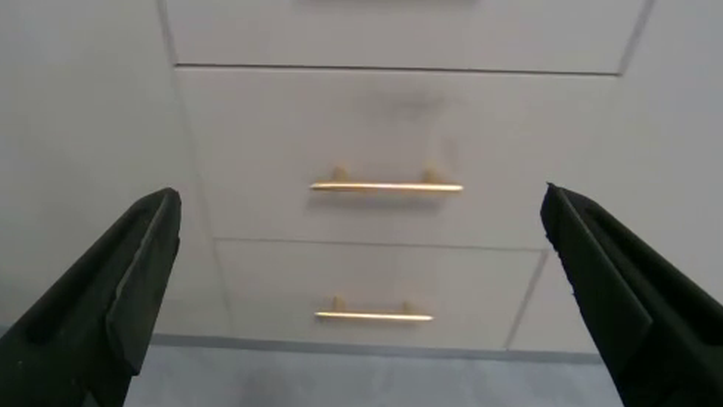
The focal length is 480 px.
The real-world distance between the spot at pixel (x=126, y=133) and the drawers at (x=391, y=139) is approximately twenty-nine centimetres.
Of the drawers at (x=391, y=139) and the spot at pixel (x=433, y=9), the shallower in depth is the spot at pixel (x=433, y=9).
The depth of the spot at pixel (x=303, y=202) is fifty-nine centimetres.
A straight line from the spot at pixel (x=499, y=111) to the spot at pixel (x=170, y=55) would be thirty-three centimetres long.
